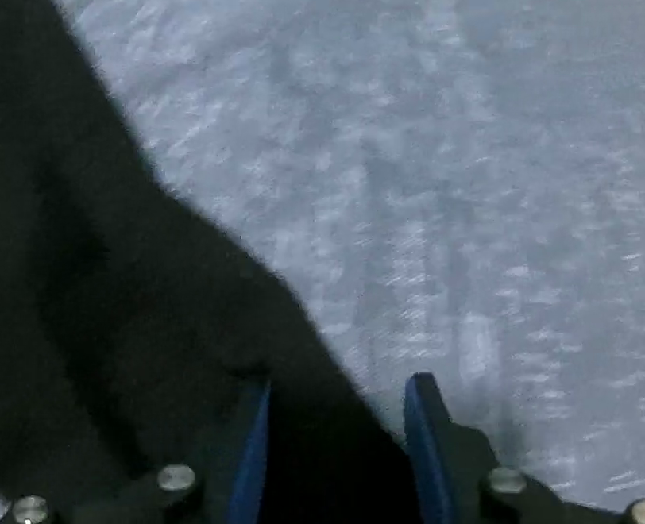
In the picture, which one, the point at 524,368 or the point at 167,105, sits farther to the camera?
the point at 167,105

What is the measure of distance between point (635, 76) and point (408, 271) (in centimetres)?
26.2

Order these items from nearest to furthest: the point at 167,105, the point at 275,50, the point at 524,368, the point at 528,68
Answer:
the point at 524,368
the point at 167,105
the point at 275,50
the point at 528,68

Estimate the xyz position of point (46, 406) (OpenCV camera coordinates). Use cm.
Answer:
(-7.4, 3.8, 11.2)

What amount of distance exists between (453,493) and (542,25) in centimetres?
30.9

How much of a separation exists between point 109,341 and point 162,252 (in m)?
0.03

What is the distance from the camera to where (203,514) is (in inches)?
2.88

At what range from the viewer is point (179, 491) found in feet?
0.24

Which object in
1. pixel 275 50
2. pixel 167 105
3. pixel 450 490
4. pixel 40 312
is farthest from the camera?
pixel 275 50

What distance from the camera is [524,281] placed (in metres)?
0.17

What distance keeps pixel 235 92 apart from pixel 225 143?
1.10 inches

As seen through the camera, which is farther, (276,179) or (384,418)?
(276,179)

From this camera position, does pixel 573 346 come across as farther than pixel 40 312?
Yes

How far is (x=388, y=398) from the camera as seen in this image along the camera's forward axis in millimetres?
135

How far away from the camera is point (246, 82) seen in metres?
0.19

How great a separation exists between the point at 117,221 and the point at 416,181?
0.11 meters

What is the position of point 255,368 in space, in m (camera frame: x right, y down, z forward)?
(-0.019, 0.029, 0.131)

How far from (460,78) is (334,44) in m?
0.06

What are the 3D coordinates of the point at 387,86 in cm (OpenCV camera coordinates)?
(2.8, -7.6, 20.2)

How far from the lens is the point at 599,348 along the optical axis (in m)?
0.16

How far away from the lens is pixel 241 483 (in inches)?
3.23

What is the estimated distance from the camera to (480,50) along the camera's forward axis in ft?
0.78

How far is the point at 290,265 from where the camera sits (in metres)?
0.15
